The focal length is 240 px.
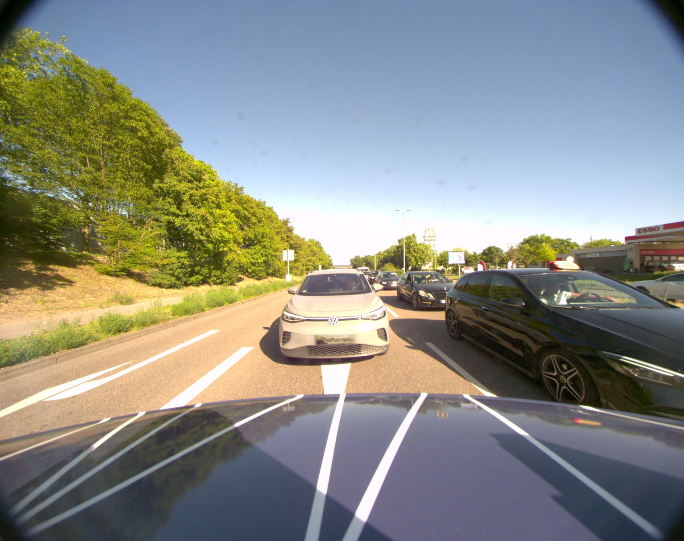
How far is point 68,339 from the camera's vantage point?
16.8ft

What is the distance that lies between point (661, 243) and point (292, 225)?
185 feet

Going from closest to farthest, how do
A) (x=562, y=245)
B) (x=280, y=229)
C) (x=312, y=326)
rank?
1. (x=312, y=326)
2. (x=280, y=229)
3. (x=562, y=245)

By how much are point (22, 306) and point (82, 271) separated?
4860 millimetres

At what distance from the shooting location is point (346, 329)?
361 centimetres

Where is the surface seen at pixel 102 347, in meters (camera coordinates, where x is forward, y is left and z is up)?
(5.48, 5.49, -1.69)

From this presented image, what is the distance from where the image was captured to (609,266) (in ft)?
124

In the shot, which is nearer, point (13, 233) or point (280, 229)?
point (13, 233)

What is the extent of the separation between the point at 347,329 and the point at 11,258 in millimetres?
16449

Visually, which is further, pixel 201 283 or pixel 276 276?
pixel 276 276

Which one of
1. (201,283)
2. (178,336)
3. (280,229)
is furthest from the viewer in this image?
(280,229)

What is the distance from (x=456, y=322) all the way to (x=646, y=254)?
50843 mm

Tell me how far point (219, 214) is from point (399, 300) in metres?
13.5

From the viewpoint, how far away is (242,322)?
850 cm

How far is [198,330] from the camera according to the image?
7.51 meters

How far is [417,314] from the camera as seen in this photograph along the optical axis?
8.94 m

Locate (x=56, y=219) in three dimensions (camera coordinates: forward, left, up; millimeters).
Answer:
(10391, 12408, 2300)

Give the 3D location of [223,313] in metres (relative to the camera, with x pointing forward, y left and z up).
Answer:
(10.70, 5.32, -1.79)

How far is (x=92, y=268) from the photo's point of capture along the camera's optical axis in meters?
12.5

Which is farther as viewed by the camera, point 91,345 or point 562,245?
point 562,245

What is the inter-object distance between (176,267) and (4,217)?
20.8ft

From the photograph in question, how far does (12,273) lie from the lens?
31.5ft

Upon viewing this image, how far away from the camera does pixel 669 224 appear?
84.1 ft
